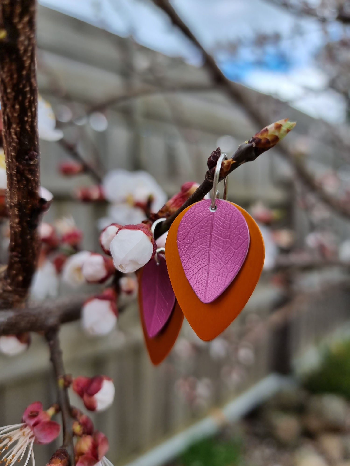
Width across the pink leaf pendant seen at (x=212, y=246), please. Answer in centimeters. 1.8
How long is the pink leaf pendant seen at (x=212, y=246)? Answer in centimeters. 2.8
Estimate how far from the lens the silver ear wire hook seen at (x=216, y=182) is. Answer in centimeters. 11.7
